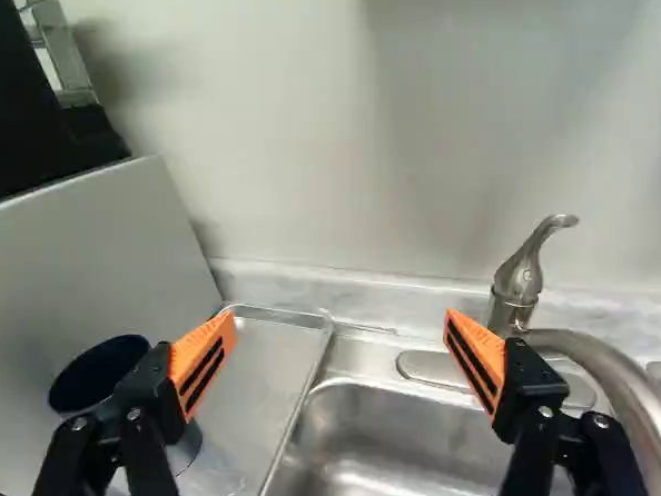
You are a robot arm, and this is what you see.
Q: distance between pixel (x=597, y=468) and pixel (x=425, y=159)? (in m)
It comes to 0.338 m.
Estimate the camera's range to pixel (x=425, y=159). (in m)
About 0.357 m from the camera.
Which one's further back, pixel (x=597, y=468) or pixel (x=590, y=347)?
Pixel (x=590, y=347) sits farther back.
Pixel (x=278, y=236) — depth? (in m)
0.494 m.
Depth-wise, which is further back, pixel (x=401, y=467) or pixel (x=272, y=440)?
Pixel (x=401, y=467) is the more distant one.
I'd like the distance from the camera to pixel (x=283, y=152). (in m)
Close to 0.411 m.
